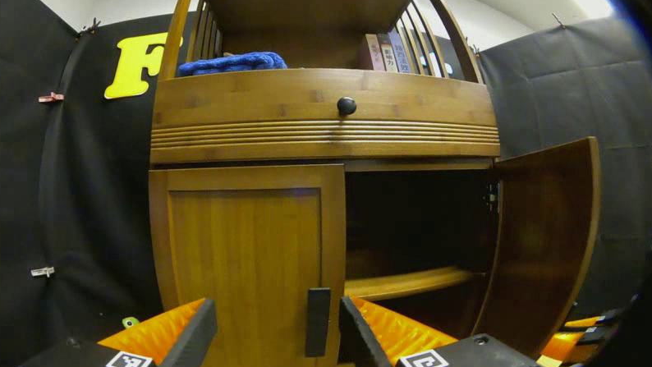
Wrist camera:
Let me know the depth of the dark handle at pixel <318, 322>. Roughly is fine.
0.31 m.

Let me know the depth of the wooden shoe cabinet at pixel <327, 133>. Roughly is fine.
0.34 m.

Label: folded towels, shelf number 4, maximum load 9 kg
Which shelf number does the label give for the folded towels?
The label gives shelf number 4.

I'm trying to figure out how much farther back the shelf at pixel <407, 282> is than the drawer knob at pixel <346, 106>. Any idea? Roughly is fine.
0.06 m.

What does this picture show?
A wooden cabinet with one door open stands in front of black sheeting, with the orange and black jaws of a gripper at the bottom of the view.

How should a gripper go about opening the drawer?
Grip the round knob firmly and pull it straight outward.

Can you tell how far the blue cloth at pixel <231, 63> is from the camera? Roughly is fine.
0.37 m.

